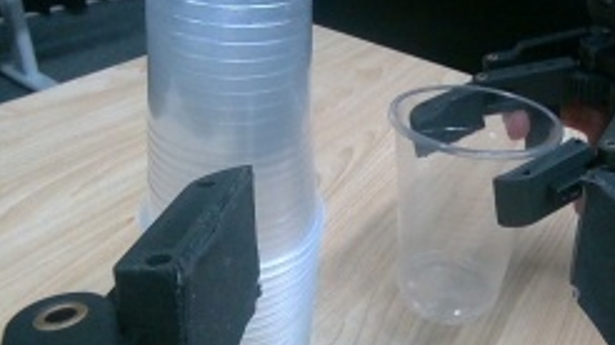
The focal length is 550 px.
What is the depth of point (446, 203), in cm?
21.8
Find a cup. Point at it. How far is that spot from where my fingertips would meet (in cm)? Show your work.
Where the fingertips would meet: at (413, 226), depth ≈ 11.4 cm
Cup: at (438, 283), depth ≈ 24.1 cm
Ahead = object depth - fingertip depth = 24.1 - 11.4 = 12.7 cm
Right of the fingertips ≈ 2.2 cm
Down from the fingertips ≈ 3.4 cm
Straight-line distance = √(ahead² + right² + down²) = √(12.7² + 2.2² + 3.4²) = 13.3 cm
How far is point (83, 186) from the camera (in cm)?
36.4
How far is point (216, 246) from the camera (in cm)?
8.2
